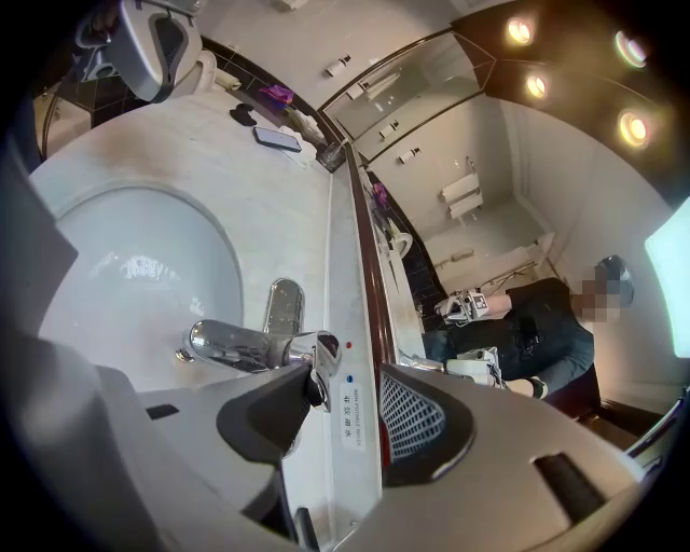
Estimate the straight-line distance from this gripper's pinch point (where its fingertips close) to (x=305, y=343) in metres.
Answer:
0.056

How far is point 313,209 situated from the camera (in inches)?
17.37

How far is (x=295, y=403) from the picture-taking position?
0.259 ft

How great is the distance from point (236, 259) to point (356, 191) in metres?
0.371

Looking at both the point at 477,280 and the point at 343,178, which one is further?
the point at 477,280

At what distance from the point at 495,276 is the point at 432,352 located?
4.932 ft

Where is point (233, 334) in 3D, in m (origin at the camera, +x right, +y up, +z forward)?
(-0.092, -0.047, 0.113)

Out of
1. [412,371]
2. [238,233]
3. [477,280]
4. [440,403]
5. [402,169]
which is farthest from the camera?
[477,280]

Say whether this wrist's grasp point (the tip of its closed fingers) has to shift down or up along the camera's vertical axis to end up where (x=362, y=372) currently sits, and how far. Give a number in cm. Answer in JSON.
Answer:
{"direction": "down", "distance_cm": 8.5}

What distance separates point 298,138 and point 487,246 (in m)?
1.771

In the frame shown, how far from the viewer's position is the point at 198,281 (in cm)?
18.3

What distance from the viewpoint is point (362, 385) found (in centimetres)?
20.5

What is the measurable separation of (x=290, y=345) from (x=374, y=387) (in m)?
0.126

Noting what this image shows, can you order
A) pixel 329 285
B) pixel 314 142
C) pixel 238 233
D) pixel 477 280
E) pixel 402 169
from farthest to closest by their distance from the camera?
pixel 477 280 > pixel 402 169 > pixel 314 142 > pixel 329 285 > pixel 238 233

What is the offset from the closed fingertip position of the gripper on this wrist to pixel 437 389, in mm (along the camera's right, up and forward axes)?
(48, 2, -47)

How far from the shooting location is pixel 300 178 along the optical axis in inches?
17.92

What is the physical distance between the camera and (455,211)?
4.381ft

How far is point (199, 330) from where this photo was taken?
8.8cm

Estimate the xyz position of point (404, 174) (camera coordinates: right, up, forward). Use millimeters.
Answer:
(470, 829, 1148)

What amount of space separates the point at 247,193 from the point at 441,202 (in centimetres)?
159.3

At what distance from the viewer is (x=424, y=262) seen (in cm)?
171.0

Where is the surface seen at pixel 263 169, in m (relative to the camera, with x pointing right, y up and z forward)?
(-0.209, 0.269, 0.341)

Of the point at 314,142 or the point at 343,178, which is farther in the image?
the point at 314,142

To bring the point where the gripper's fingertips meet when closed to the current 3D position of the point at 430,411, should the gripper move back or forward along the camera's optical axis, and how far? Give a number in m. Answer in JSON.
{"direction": "back", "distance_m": 0.052}

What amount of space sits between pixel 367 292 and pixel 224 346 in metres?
0.208

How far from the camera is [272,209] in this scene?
320 millimetres

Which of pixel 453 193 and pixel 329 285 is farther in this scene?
pixel 453 193
